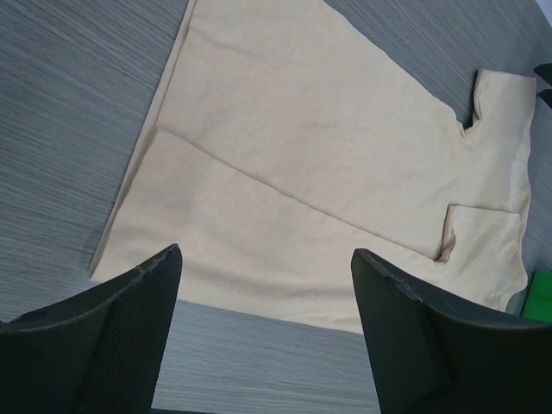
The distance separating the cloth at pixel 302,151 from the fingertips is 215 millimeters.
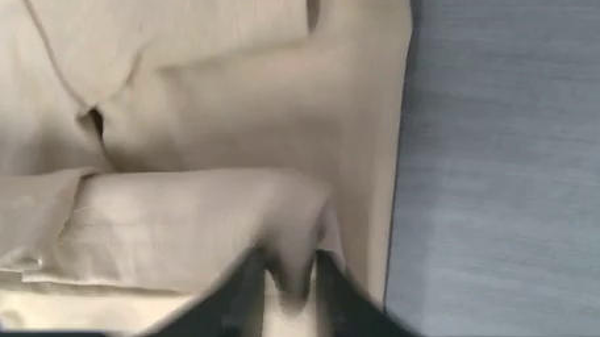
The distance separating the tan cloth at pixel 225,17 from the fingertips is 82 millimeters.
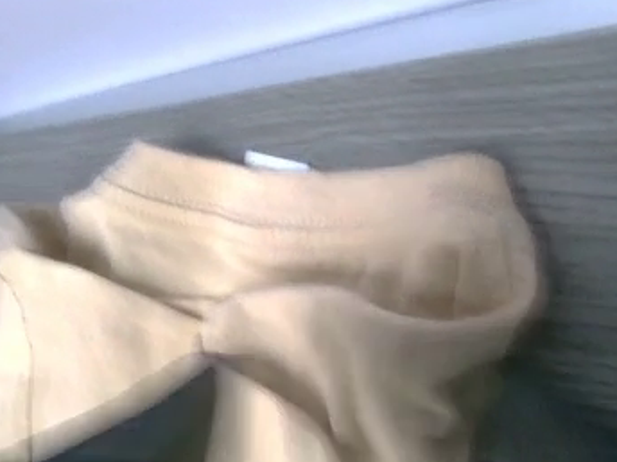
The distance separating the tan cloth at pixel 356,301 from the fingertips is 17 millimeters.
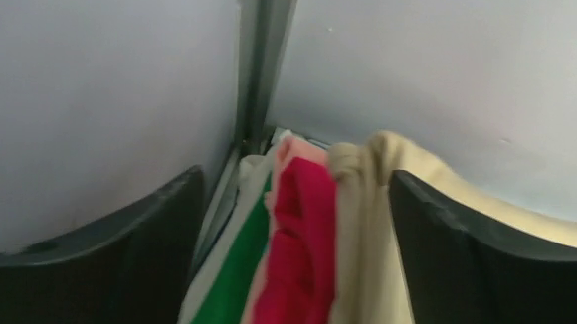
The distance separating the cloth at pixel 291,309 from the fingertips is 74 millimeters.
